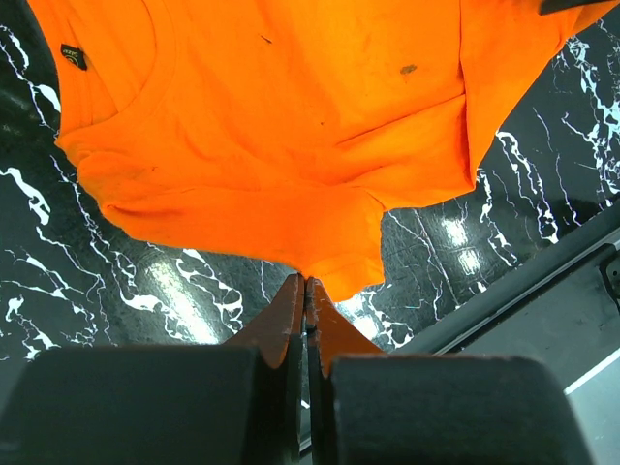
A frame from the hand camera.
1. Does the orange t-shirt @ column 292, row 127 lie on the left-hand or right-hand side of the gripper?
Left
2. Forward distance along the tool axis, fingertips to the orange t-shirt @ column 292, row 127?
219 millimetres
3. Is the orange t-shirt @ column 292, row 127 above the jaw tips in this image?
Yes
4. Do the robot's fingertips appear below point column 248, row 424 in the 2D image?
No
